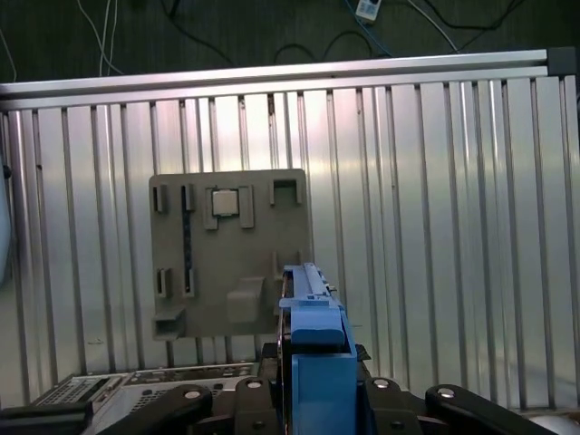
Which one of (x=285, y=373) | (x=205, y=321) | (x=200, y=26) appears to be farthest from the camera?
(x=200, y=26)

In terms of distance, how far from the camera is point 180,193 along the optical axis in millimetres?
457

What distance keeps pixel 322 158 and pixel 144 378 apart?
0.365m

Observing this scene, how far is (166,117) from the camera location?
484mm

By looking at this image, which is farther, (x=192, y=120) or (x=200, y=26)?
(x=200, y=26)

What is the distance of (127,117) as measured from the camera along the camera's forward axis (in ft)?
1.595

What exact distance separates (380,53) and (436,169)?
1.014m

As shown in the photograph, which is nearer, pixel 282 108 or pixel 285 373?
pixel 285 373

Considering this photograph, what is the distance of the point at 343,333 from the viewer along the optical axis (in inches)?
4.76

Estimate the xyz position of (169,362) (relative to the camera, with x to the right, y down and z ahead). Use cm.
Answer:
(-16.0, 19.2, 48.5)

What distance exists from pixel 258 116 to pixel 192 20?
1070 millimetres

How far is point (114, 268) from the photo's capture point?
48.4 centimetres

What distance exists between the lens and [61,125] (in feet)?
1.580

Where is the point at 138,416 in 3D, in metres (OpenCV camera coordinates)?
(-0.039, 0.051, 0.093)

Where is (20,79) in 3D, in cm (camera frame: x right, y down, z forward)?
(-99.1, -52.8, 131.8)

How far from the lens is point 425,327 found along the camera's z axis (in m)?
0.490

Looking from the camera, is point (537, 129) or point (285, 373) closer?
point (285, 373)

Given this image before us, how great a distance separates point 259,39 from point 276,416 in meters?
1.426

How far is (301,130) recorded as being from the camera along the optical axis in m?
0.486

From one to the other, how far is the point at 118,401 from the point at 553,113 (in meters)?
0.659

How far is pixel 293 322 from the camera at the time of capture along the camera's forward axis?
0.125m

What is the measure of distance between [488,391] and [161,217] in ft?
1.657

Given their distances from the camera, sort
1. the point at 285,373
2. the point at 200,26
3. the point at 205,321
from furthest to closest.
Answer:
the point at 200,26
the point at 205,321
the point at 285,373
